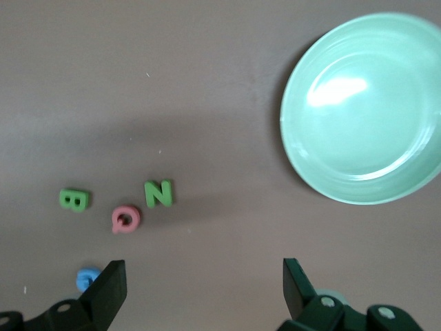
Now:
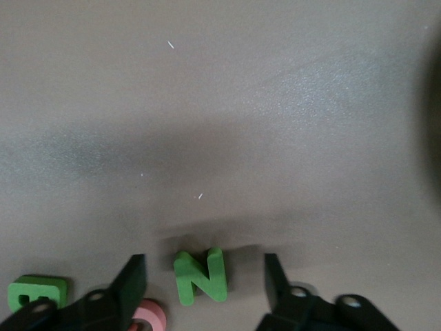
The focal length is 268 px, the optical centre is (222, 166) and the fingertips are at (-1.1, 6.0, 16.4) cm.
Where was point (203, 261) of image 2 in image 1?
[159, 185]
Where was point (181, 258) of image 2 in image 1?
[148, 183]
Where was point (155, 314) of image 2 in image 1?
[133, 211]
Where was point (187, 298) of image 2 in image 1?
[150, 203]
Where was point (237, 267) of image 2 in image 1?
[179, 190]
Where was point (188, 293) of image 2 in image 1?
[151, 201]
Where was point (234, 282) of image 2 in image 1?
[176, 197]
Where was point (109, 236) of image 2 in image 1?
[112, 170]
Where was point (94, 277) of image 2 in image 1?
[102, 191]
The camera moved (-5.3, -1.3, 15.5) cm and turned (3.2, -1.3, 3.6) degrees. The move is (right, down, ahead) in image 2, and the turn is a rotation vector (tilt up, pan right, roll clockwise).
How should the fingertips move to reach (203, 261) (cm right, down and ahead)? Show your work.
Same point in image 1: (159, 185)
Lens distortion: small
Without the rotation = (159, 185) rotated by (-3.2, 1.3, -3.6) degrees = (167, 204)
Shift in y = 204 - 261 = -57 px
Pixels from centre = 204 - 166 = 38 px
Depth = (focal length · move down - pixels from centre · move ahead) / shift = (268 · (-1.3) - 38 · 15.5) / (-57) = (-348.4 - 589) / (-57) = -937.4 / (-57) = 16.4 cm
Right of the camera = (x - centre x) · depth / focal length = (203 - 222) · 16.4 / 268 = -1.2 cm
Down from the camera = (y - centre y) · depth / focal length = (261 - 166) · 16.4 / 268 = 5.8 cm
From the fingertips = (right, down, depth) - fingertips = (-1.2, 5.8, 16.4) - (-1.1, 6.0, 16.4) = (-0.1, -0.2, 0.0) cm
Between the fingers? yes
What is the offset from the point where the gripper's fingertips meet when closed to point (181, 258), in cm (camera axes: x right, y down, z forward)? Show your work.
Same point in image 1: (148, 183)
Lens distortion: small
Without the rotation = (148, 183) rotated by (-3.2, 1.3, -3.6) degrees = (156, 202)
Shift in y = 202 - 258 = -56 px
Pixels from centre = 202 - 166 = 36 px
Depth = (focal length · move down - pixels from centre · move ahead) / shift = (268 · (-1.3) - 36 · 15.5) / (-56) = (-348.4 - 558) / (-56) = -906.4 / (-56) = 16.2 cm
Right of the camera = (x - centre x) · depth / focal length = (181 - 222) · 16.2 / 268 = -2.5 cm
Down from the camera = (y - centre y) · depth / focal length = (258 - 166) · 16.2 / 268 = 5.6 cm
From the fingertips = (right, down, depth) - fingertips = (-2.5, 5.6, 16.2) - (-1.1, 6.0, 16.4) = (-1.4, -0.4, -0.2) cm
Between the fingers? yes
